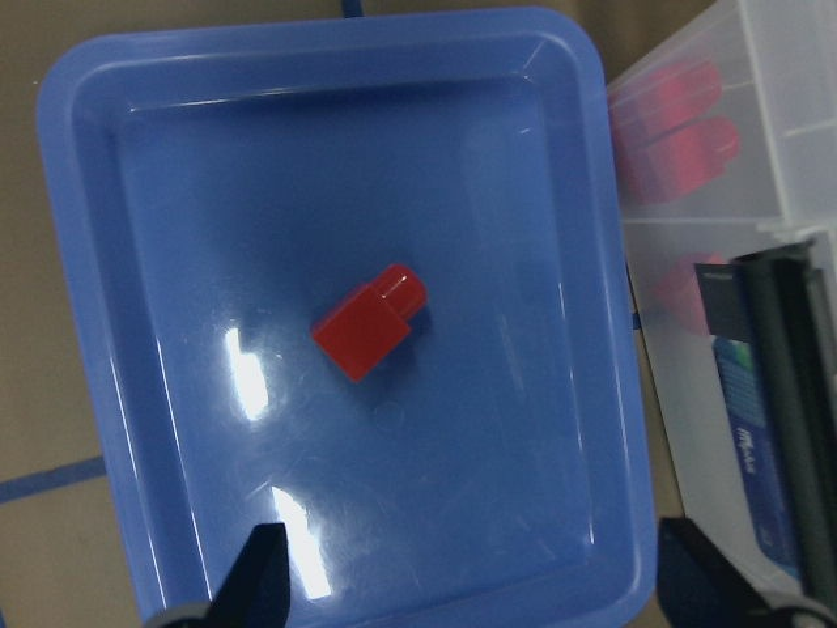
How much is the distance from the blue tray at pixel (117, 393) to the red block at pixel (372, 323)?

Estimated: 11.3 centimeters.

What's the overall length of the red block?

My estimate is 5.8 centimeters.

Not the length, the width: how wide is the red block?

About 3.2 centimeters.

